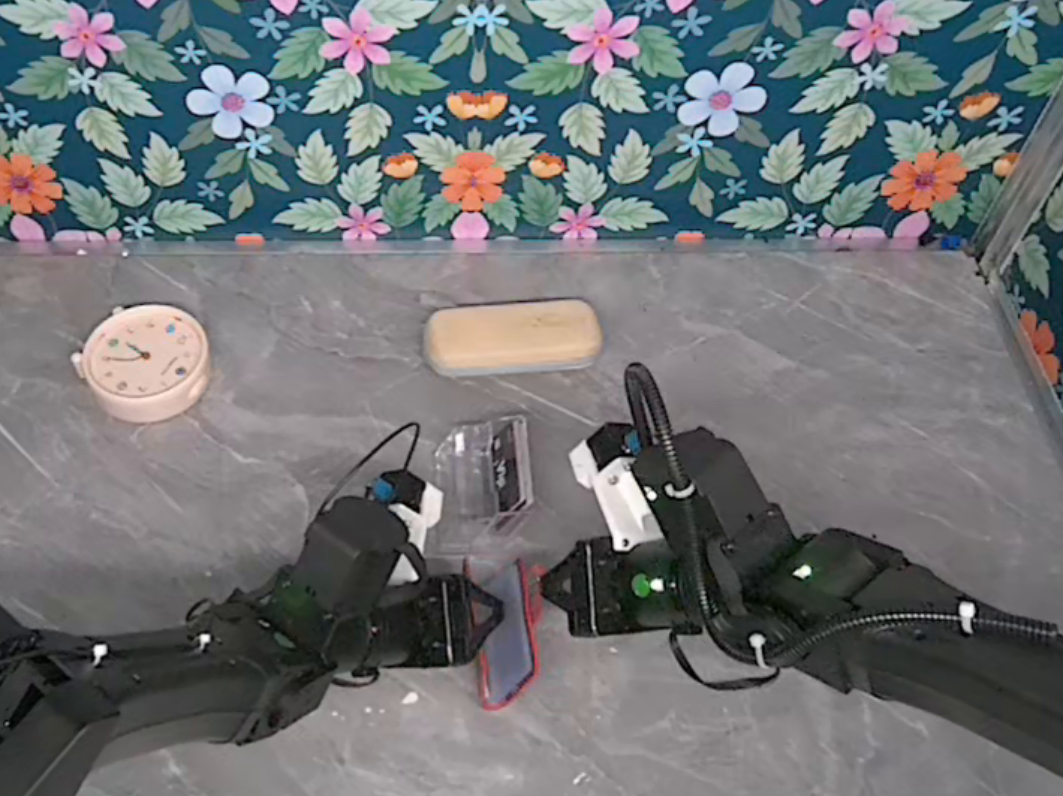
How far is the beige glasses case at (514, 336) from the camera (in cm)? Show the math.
Edges: (425, 338), (602, 333)
Physical span ≈ 17.7 cm
Span in pixels = √((602 - 425)² + (338 - 333)²) = 177 px
Focal length ≈ 1100 px
Distance from the camera = focal length · physical span / span in pixels = 1100 · 17.7 / 177 = 110.0 cm
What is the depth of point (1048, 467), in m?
1.049
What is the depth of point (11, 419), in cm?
109.3
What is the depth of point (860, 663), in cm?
58.7
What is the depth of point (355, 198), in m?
1.226
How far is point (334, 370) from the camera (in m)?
1.132
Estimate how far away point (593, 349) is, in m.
1.105
